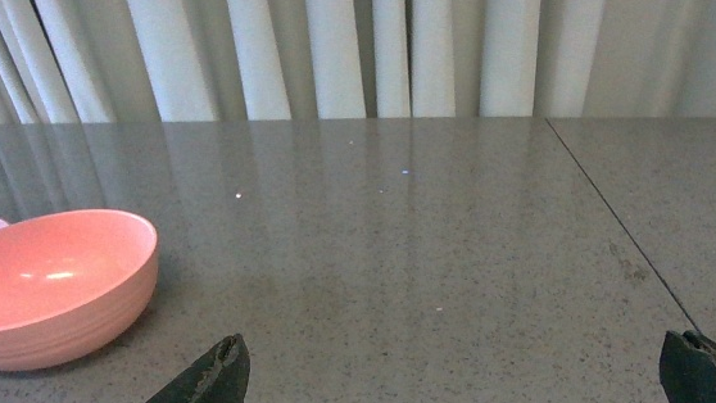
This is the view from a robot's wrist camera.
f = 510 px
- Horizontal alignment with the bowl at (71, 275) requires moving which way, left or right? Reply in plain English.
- Relative to the end effector, the bowl at (71, 275) falls on the left.
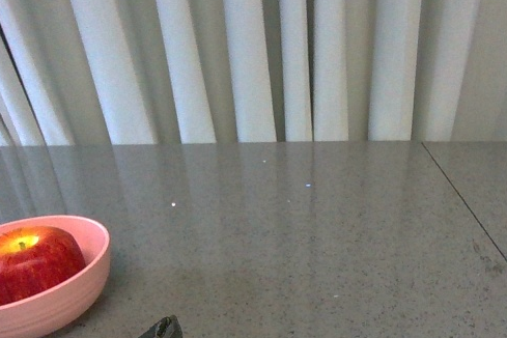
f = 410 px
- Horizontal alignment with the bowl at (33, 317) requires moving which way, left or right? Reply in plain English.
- Relative to the end effector, the bowl at (33, 317) falls on the left.
